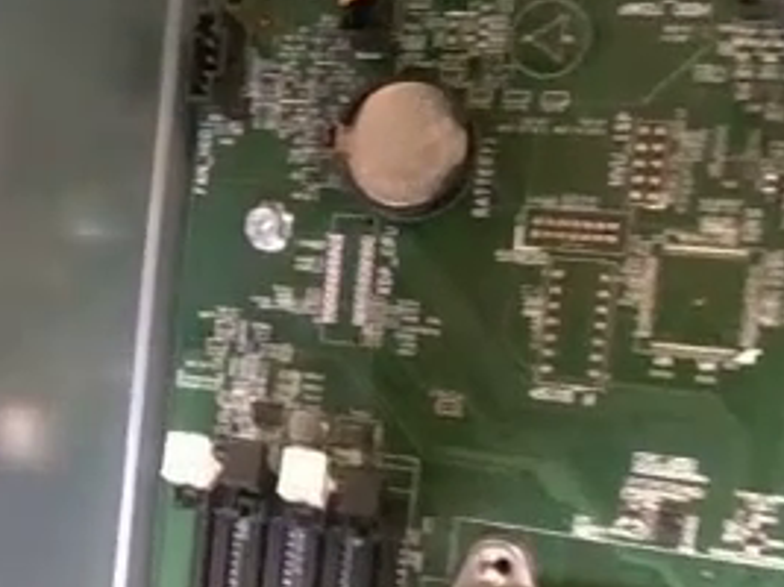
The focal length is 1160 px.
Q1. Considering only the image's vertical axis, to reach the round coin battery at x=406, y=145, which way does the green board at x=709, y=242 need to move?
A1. Up.

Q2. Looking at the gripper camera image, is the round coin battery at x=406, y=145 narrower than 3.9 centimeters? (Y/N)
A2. Y.

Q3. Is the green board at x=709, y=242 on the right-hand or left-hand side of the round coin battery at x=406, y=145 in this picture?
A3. Right.

